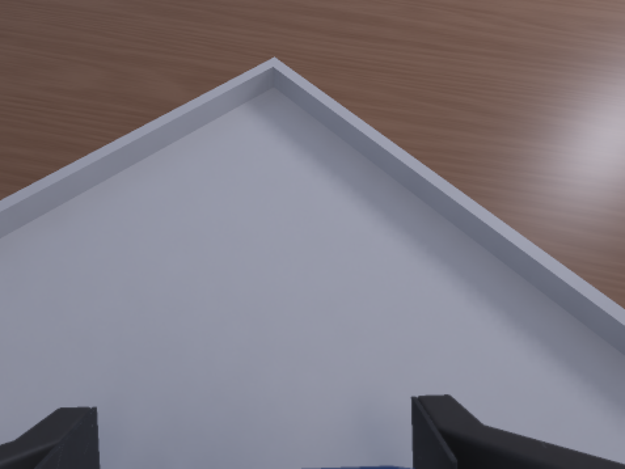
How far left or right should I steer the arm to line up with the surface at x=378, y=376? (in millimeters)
right 37
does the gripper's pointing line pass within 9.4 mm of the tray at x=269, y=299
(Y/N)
N
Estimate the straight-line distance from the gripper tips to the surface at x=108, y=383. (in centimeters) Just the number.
6.4
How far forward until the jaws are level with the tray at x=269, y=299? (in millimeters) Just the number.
58
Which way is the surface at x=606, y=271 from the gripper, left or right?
right
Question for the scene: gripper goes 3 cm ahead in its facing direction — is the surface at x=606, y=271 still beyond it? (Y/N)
Y
